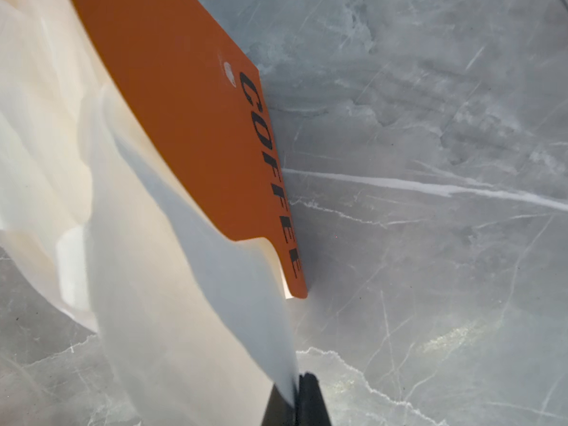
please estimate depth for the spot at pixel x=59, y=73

7.9 cm

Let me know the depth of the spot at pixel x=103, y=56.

7.5 cm

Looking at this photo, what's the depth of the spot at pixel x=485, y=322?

15.7 cm

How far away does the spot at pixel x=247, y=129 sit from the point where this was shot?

14.8 cm

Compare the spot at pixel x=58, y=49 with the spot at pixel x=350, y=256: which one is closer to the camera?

The spot at pixel x=58, y=49

